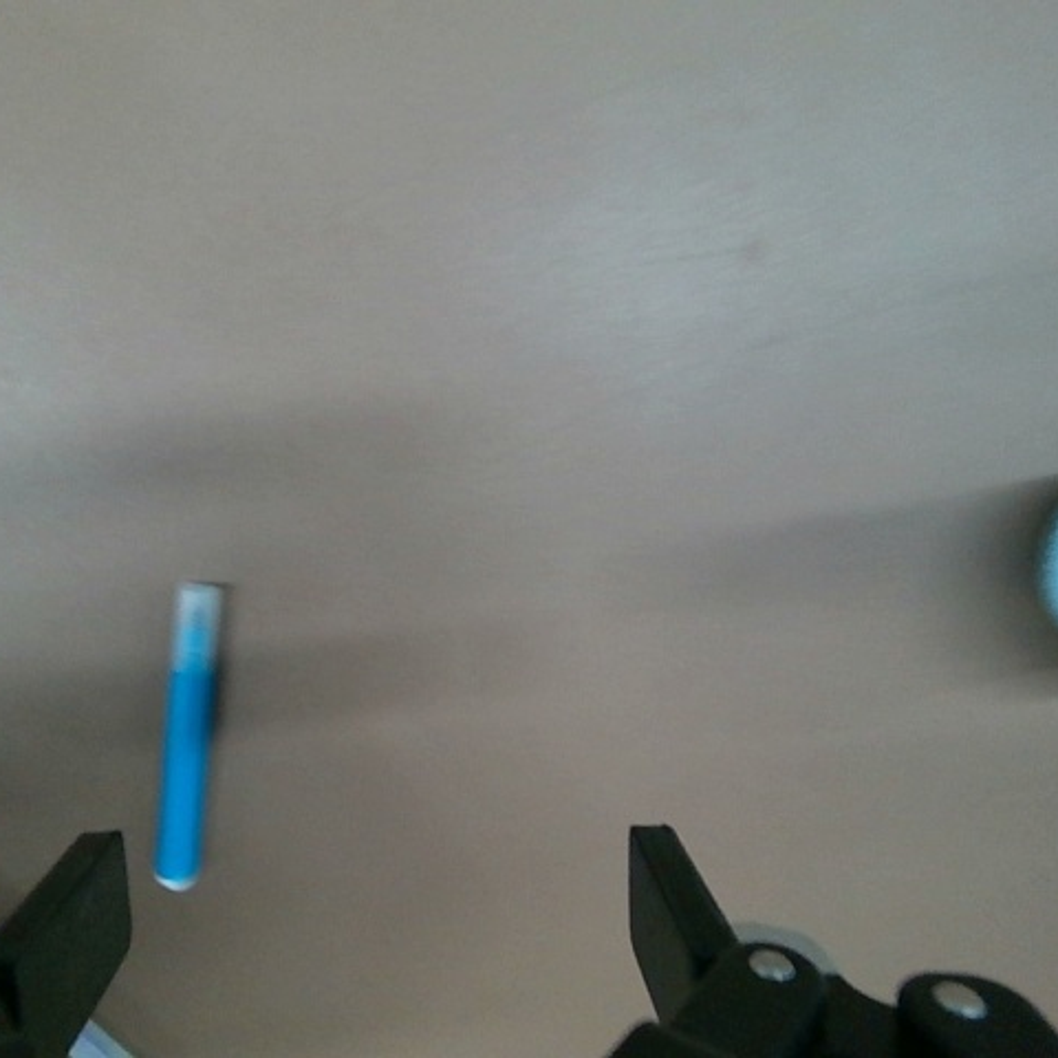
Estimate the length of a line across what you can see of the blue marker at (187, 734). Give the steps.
Real size ≈ 13.3 cm
Endpoints: (175, 889), (200, 582)
Size in pixels = √((200 − 175)² + (889 − 582)²) = 308 px
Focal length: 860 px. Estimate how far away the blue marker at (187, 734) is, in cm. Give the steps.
Depth = focal length × real size ÷ size in pixels = 860 × 13.3 ÷ 308 = 37.1 cm
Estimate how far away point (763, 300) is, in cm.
32.0
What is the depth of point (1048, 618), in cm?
34.2
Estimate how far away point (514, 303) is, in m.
0.321
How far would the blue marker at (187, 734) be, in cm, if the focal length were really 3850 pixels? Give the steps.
Depth = focal length × real size ÷ size in pixels = 3850 × 13.3 ÷ 308 = 166.2 cm
